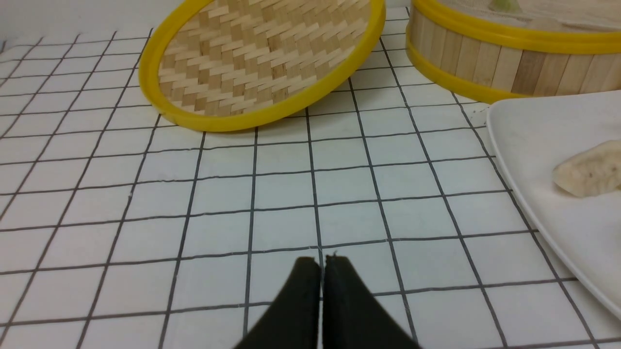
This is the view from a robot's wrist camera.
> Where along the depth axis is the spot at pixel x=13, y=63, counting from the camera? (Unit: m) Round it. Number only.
0.52
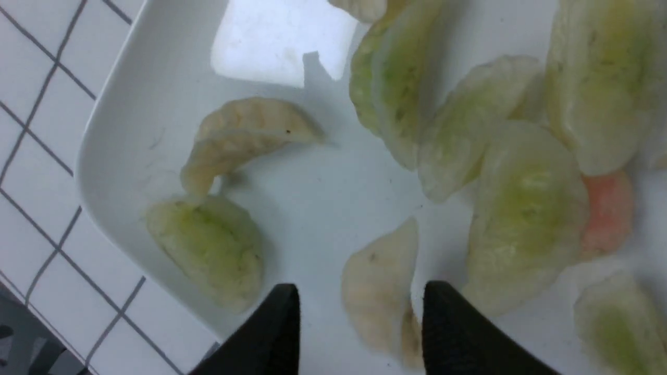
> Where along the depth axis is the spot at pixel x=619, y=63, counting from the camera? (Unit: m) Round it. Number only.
0.15
